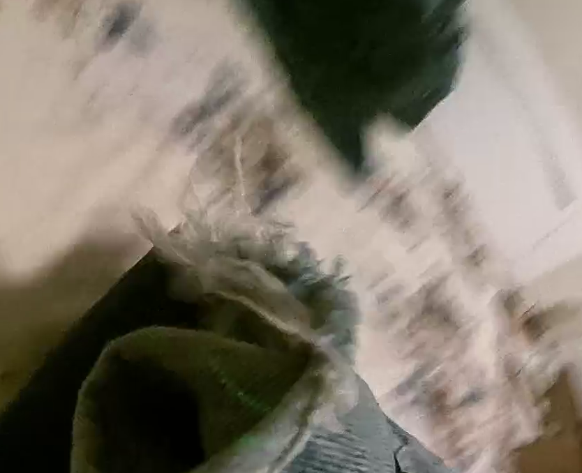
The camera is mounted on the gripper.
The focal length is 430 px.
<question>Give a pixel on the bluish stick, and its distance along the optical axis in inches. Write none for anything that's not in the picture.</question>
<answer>none</answer>
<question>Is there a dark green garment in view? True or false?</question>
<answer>true</answer>
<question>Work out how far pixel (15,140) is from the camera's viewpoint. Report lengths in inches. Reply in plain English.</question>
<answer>The estimated depth of pixel (15,140) from the camera is 11.7 inches.</answer>
